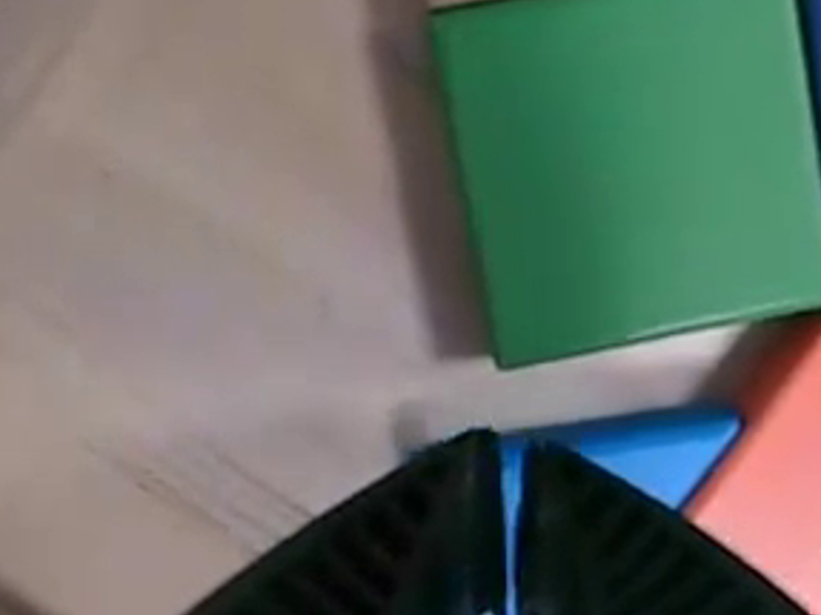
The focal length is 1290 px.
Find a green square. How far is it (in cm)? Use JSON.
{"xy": [633, 115], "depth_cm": 12.3}
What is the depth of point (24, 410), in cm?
13.2
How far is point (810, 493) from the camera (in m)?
0.130
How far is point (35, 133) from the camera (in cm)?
12.7
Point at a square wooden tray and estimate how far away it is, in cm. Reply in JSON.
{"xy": [138, 296], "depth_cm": 13.1}
